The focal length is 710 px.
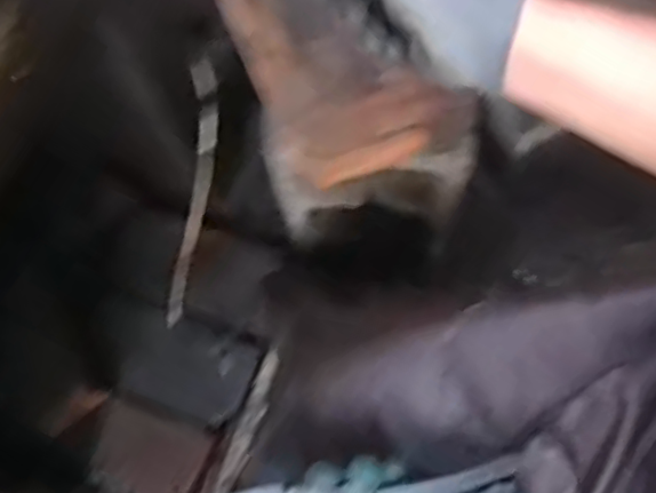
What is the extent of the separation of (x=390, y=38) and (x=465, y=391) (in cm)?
21.7

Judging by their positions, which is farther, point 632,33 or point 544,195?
point 544,195

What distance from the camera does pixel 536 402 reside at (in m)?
0.440

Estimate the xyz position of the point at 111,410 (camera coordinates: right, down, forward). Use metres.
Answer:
(-0.241, 0.183, 0.797)

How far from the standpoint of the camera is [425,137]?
58.4 cm

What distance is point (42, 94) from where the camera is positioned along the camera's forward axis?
0.856 m

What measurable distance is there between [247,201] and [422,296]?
0.875 feet

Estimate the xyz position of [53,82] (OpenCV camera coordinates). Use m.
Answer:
(-0.315, -0.186, 0.861)

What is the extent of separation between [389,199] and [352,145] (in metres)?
0.187

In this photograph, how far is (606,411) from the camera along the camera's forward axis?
412 millimetres

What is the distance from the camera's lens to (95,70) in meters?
0.885

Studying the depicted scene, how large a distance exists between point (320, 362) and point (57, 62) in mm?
566

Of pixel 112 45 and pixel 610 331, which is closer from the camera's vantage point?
pixel 610 331

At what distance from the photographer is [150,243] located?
36.60 inches

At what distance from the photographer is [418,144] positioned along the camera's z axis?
58.7 cm

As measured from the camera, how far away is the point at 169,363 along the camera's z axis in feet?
3.010

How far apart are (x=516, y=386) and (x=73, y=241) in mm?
620

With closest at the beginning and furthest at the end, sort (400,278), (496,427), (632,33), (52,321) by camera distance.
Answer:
(632,33), (496,427), (52,321), (400,278)

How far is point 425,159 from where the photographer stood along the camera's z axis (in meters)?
0.630

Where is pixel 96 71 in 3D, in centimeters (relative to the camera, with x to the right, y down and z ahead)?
(-27.4, -20.6, 88.7)

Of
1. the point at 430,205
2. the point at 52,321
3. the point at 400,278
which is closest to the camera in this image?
the point at 430,205

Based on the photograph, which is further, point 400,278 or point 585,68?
point 400,278

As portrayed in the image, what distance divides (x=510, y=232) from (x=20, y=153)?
61.0 centimetres
